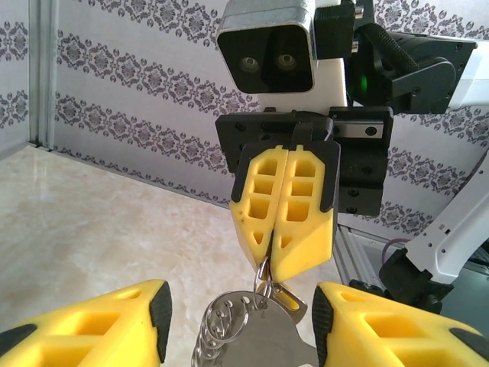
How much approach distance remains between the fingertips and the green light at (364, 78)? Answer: 7.4 in or so.
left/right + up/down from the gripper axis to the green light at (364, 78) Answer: Shift 3.9 in right and 1.7 in up.
